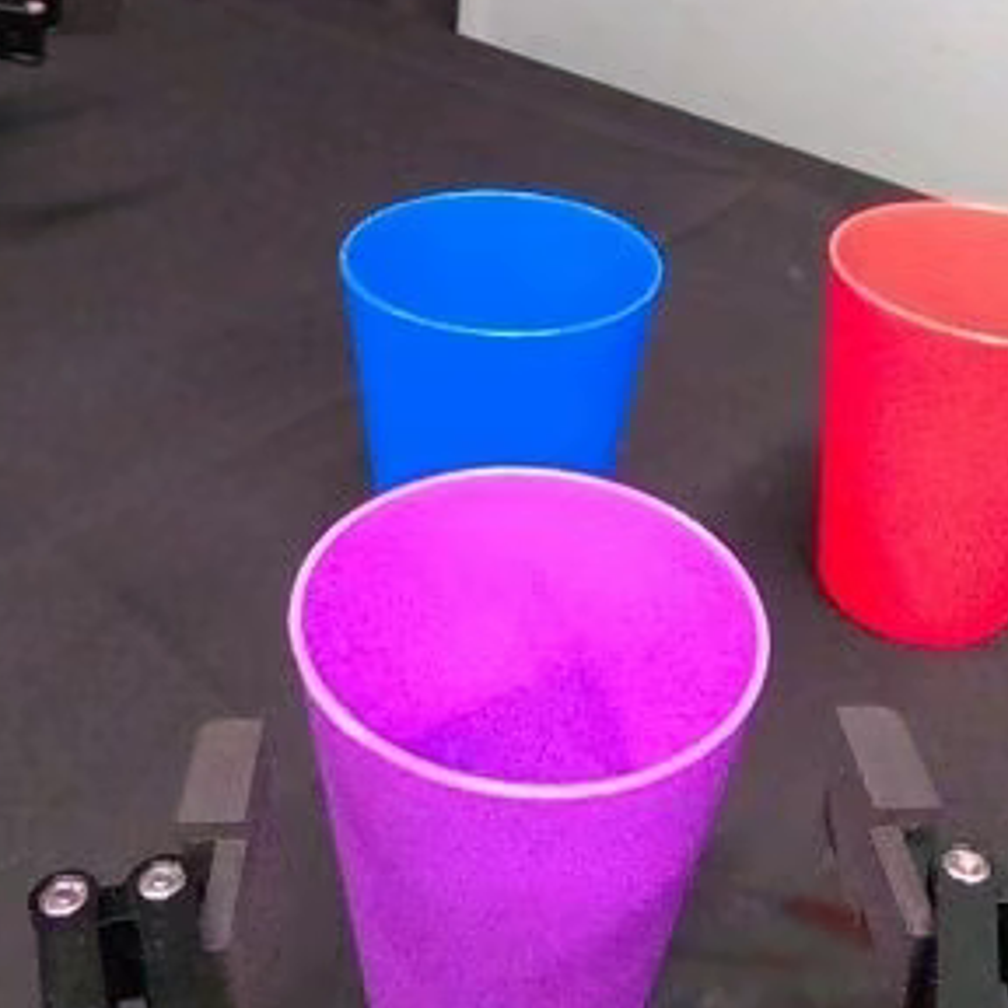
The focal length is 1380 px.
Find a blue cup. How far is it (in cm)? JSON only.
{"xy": [460, 278], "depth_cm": 30.7}
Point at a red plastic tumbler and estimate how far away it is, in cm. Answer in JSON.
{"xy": [957, 365], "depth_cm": 25.2}
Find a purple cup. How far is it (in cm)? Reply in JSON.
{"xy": [530, 649], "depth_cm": 22.1}
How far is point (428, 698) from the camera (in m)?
0.220
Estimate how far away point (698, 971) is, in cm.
22.9
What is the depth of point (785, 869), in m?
0.247
